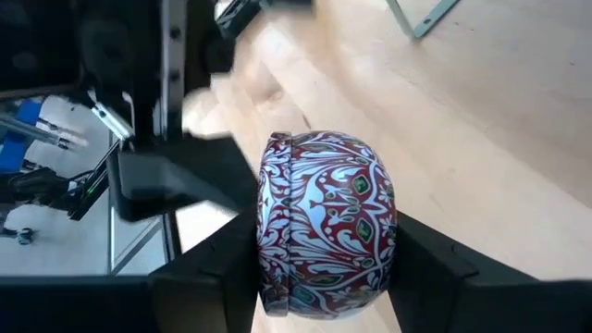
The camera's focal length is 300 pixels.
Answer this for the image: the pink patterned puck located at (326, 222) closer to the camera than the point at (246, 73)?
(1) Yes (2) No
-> 1
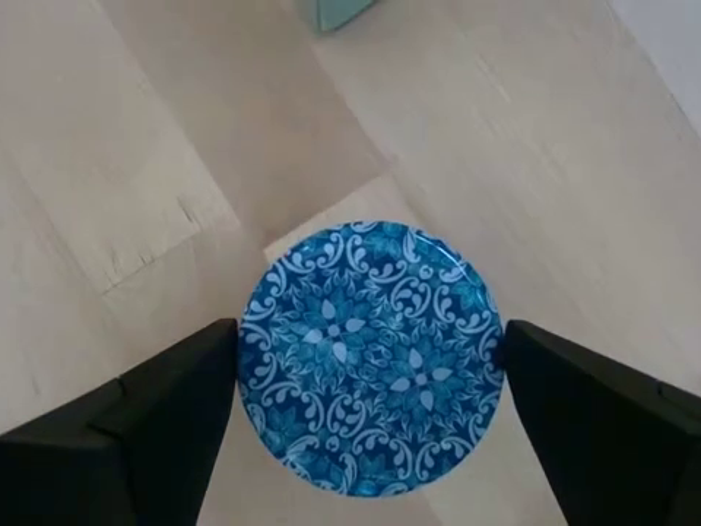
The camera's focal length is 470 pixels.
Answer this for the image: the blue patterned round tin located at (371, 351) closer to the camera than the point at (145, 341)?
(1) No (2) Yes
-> 2
